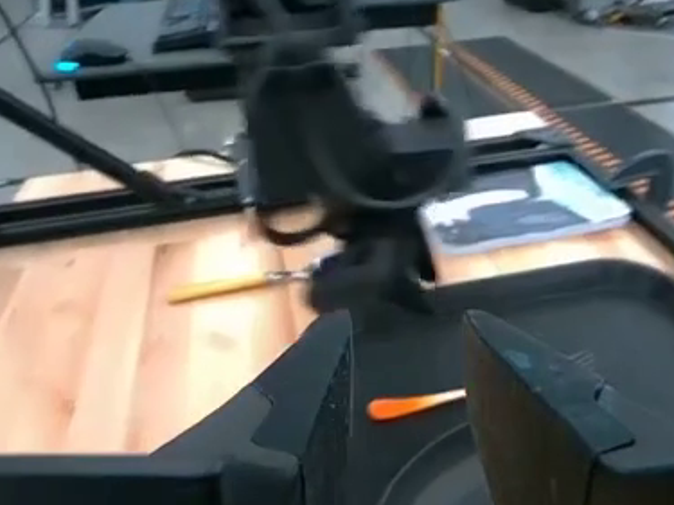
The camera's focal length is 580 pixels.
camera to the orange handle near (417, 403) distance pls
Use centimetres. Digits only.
45.4
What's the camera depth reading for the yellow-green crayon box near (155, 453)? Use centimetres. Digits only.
yellow-green crayon box not visible
